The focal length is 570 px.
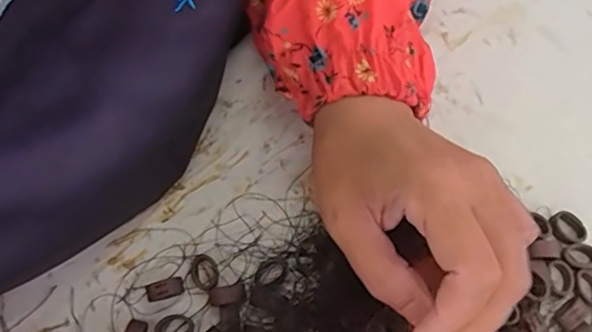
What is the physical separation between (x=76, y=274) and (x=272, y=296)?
0.382 ft

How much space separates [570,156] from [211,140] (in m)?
0.226

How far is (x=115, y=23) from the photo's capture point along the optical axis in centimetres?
25.0

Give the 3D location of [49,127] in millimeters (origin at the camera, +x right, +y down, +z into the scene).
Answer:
(-110, -17, 253)

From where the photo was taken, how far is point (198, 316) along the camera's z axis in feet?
1.069

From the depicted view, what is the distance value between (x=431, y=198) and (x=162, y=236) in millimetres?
178

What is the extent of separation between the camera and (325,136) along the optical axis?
10.96 inches

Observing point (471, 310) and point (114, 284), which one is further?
point (114, 284)

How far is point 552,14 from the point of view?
0.396 m

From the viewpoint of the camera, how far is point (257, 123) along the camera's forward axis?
0.364m

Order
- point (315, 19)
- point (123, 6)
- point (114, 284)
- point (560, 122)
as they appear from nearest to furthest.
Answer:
1. point (123, 6)
2. point (315, 19)
3. point (114, 284)
4. point (560, 122)

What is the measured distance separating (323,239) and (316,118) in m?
0.082

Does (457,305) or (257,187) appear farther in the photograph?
(257,187)

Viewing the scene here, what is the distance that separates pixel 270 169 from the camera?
14.00 inches

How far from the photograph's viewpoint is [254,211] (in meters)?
0.347

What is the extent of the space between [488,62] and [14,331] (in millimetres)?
335

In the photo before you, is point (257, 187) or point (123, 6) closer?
point (123, 6)

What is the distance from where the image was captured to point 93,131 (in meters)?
0.269

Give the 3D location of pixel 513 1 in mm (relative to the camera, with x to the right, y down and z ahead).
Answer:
(150, -114, 399)

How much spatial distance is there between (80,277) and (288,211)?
0.127 metres

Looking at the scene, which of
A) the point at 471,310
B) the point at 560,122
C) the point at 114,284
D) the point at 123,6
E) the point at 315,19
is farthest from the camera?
the point at 560,122

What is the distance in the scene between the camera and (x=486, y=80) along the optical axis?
0.378 m

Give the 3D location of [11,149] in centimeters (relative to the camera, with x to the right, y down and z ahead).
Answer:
(-12.4, -0.7, 24.8)
